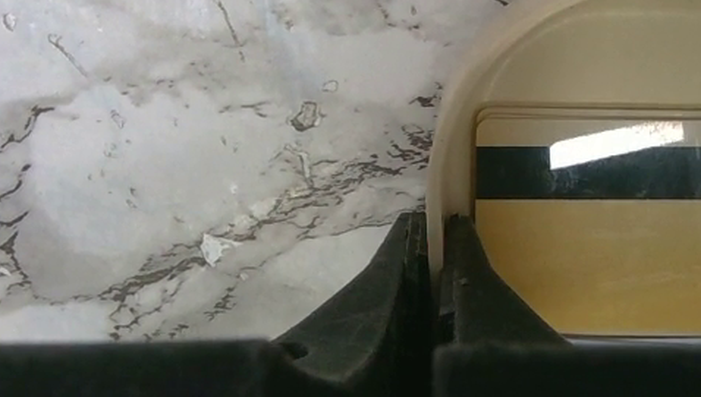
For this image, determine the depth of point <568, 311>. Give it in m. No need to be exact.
0.15 m
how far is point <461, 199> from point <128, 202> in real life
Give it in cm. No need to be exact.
8 cm
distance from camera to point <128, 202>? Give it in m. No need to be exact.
0.17 m
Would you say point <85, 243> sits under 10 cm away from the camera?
No
